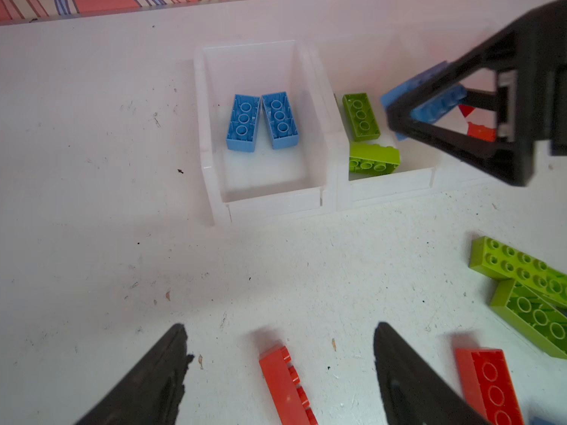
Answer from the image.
Input: If the green brick at (497,261) were packed so it is in the same image column as the blue brick at (279,113), would that mean pushing it right?
Output: no
Input: Treating the picture as a map oriented with north at the top, which is further south: the blue brick at (279,113) or the red lego at (281,377)?
Output: the red lego
Input: Sweeping the gripper from the image's left edge toward its right edge, which object does it meet first, the red lego at (281,377) or the green brick at (497,261)?
Output: the red lego
